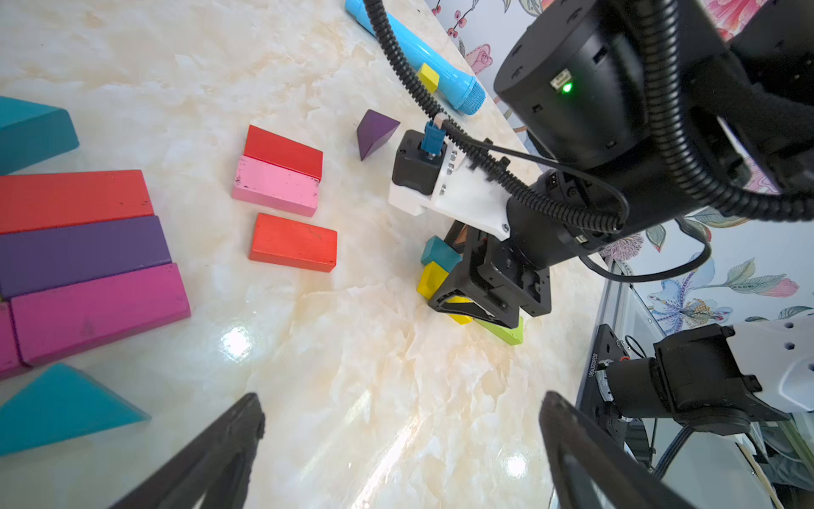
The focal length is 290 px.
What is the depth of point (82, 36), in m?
0.198
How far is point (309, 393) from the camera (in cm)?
19.0
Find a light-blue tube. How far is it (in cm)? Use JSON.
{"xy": [459, 85], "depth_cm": 42.4}
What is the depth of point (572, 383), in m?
0.355
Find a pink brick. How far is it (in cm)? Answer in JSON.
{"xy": [272, 186], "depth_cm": 21.9}
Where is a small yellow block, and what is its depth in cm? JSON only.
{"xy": [433, 276], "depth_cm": 27.1}
